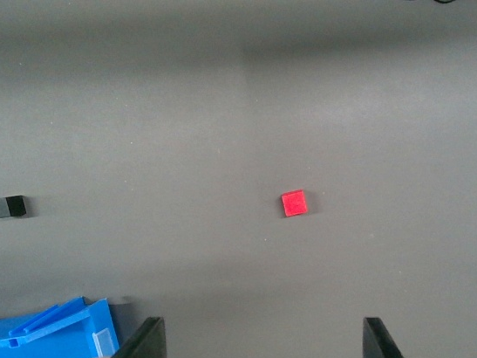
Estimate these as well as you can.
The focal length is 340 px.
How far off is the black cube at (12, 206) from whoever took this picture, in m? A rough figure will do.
The black cube at (12, 206) sits about 0.59 m away.

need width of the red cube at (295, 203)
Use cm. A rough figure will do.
4 cm, roughly.

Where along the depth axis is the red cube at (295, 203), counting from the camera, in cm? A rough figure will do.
That's 58 cm.

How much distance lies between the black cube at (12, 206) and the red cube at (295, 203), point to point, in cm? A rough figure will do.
~50 cm

